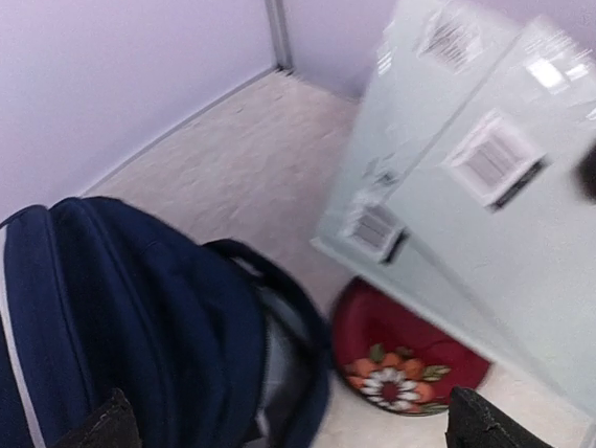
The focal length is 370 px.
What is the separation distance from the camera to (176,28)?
1.753 feet

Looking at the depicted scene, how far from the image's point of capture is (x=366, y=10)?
51.9 centimetres

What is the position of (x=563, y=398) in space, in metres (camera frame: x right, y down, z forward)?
(0.148, 0.095, 0.152)

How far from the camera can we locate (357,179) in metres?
0.185

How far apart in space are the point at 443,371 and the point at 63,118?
59.4 cm

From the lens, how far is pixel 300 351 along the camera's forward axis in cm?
27.4

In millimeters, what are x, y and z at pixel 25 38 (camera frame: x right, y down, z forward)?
(-370, -258, 364)

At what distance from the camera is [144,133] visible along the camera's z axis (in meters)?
0.597

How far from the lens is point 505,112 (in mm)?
127

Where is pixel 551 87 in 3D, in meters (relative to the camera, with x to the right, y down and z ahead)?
(0.096, -0.052, 0.111)

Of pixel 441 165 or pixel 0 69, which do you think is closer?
pixel 441 165

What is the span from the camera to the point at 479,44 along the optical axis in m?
0.123

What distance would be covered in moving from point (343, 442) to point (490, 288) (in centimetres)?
20.0

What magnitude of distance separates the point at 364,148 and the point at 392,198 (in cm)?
2.8

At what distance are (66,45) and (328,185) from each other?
42.9cm

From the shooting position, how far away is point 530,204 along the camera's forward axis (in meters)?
0.136

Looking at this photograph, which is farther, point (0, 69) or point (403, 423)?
point (0, 69)

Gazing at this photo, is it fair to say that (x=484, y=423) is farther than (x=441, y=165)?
No

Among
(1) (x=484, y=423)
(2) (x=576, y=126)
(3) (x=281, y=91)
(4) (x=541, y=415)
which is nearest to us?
(1) (x=484, y=423)

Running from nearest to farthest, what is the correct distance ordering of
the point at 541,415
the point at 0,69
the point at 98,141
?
the point at 541,415 < the point at 0,69 < the point at 98,141

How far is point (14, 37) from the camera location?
0.349 meters

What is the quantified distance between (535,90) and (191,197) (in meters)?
0.441
